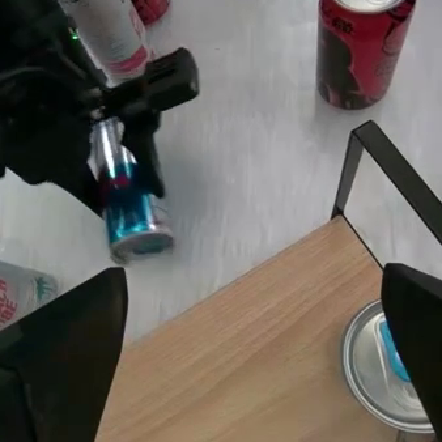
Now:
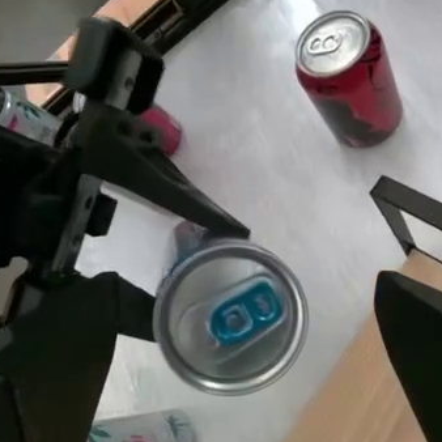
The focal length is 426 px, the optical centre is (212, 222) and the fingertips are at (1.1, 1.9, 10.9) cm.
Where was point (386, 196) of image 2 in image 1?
[366, 140]
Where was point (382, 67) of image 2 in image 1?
[401, 31]
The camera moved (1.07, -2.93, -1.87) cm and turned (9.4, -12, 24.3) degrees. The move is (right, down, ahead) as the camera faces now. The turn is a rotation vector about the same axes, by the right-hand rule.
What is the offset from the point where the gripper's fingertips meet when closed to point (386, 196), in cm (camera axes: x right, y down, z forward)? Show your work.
Same point in image 1: (366, 140)
Lens distortion: small
With the camera's turn undone = (366, 140) rotated by (-9.4, 12, -24.3) degrees = (429, 126)
Disparity in y = 126 - 196 = -70 px
Pixels from centre = 126 - 222 = -96 px
Depth = (focal length * move down - pixels from centre * move ahead) / disparity = (426 * (-2.93) - (-96) * (-1.87)) / (-70) = (-1248.18 - 179.52) / (-70) = -1427.7 / (-70) = 20.4 cm
Right of the camera = (x - centre x) * depth / focal length = (386 - 212) * 20.4 / 426 = 8.3 cm
Down from the camera = (y - centre y) * depth / focal length = (196 - 222) * 20.4 / 426 = -1.2 cm
Offset = (right, down, depth) - fingertips = (8.3, -1.2, 20.4) - (1.1, 1.9, 10.9) = (7.2, -3.1, 9.5) cm
Would the fingertips close on that exact spot? no
